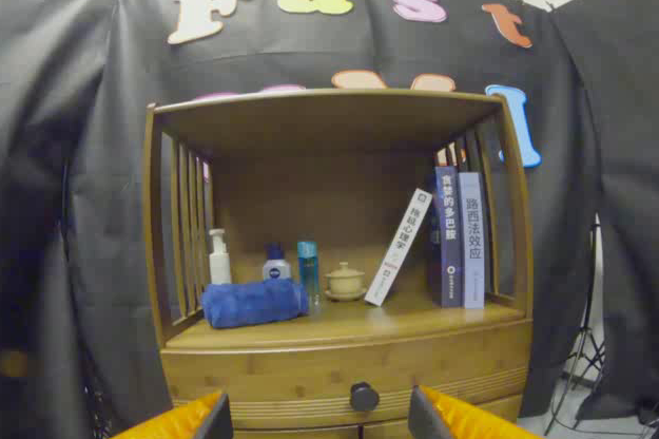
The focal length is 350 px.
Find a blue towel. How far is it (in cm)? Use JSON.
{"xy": [265, 301], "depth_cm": 54.6}
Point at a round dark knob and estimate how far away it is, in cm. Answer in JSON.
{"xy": [363, 394], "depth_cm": 40.4}
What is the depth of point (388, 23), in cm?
78.5
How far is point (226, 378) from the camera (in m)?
0.431
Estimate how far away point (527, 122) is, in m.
0.843
